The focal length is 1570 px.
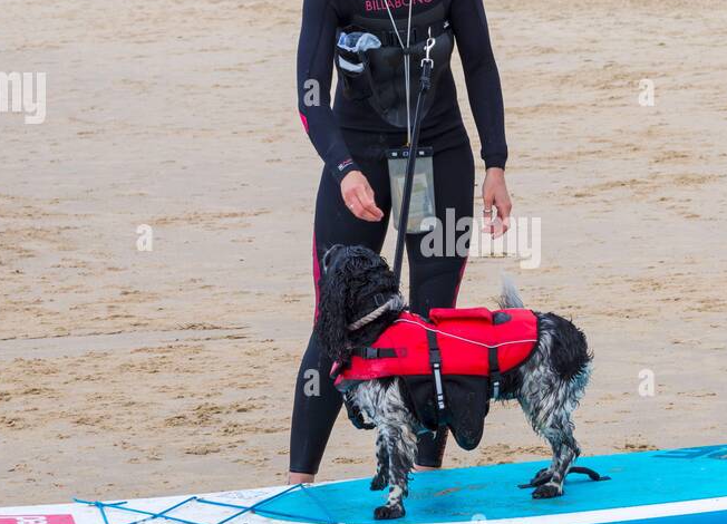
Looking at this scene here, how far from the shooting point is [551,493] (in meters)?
4.63

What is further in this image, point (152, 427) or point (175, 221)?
point (175, 221)

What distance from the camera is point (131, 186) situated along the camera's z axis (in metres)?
12.2

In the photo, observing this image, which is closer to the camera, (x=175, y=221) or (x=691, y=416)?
(x=691, y=416)

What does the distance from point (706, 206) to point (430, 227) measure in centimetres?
591

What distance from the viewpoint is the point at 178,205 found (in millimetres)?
11485

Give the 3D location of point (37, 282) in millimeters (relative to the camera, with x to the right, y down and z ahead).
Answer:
(-1944, 125, 9538)

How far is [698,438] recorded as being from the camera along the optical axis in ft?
18.6

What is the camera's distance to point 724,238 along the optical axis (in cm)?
947

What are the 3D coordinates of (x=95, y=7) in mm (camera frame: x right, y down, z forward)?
(-4057, -3867, 24243)

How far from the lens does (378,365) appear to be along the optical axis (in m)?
4.39

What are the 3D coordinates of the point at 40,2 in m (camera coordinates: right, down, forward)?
(-5.07, -4.09, 25.25)

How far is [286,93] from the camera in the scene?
1601 centimetres

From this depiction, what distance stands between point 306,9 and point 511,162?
25.0 ft

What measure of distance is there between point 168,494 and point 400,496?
3.70 feet

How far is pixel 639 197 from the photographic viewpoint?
10.7 m

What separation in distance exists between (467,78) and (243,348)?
302 cm

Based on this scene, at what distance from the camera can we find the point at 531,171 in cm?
1192

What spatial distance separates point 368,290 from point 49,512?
118 centimetres

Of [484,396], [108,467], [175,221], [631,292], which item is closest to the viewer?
[484,396]

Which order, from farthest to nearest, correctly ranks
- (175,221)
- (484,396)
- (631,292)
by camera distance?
1. (175,221)
2. (631,292)
3. (484,396)

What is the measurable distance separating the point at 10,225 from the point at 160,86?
226 inches
